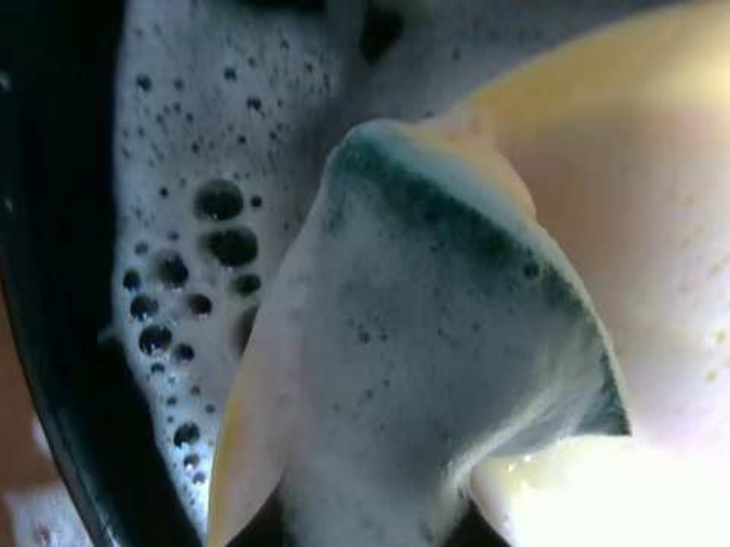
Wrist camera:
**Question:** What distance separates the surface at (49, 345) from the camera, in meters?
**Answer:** I'd estimate 0.108 meters.

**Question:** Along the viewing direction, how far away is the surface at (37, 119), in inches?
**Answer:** Estimated at 3.8 inches.

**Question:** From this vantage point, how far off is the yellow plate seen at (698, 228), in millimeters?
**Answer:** 114 millimeters from the camera.

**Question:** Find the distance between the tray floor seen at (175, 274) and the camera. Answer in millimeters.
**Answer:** Maybe 106 millimeters.

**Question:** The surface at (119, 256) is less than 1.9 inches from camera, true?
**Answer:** no

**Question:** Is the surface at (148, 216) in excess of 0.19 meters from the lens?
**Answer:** no

